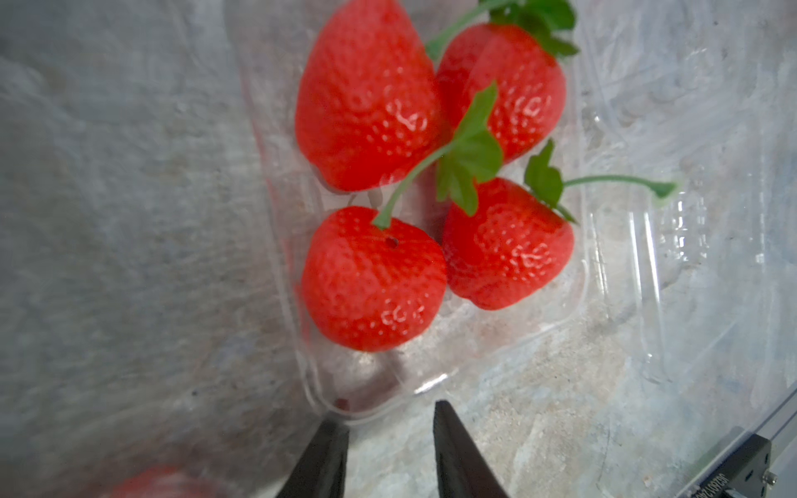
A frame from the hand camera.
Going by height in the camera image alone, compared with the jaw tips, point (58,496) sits lower.
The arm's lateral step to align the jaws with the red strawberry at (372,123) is 0.5 cm left.
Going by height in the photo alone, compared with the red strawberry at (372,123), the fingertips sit lower.
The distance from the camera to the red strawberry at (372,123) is 6.5 cm.
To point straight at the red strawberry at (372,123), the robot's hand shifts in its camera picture up.
